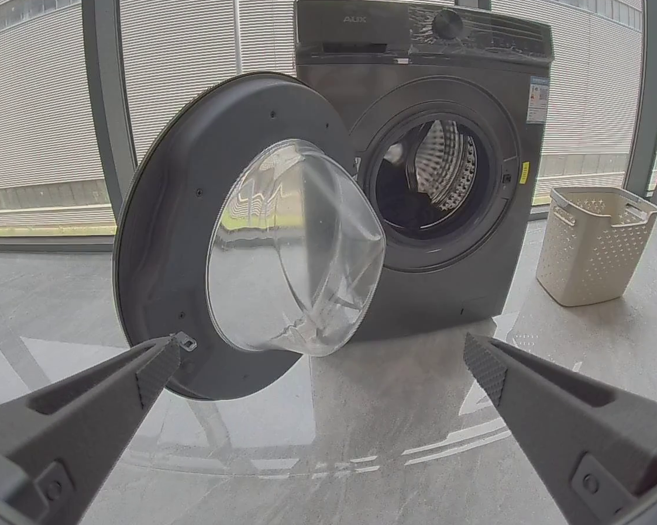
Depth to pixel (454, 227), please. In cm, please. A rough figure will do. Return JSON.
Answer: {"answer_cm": 71}
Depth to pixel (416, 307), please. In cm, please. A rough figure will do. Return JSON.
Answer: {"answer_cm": 82}
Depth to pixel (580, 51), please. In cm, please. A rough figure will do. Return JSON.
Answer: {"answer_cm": 102}
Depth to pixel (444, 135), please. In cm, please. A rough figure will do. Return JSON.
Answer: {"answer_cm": 61}
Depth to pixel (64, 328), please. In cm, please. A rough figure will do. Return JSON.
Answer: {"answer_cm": 84}
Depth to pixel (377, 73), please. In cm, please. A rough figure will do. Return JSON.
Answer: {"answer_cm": 48}
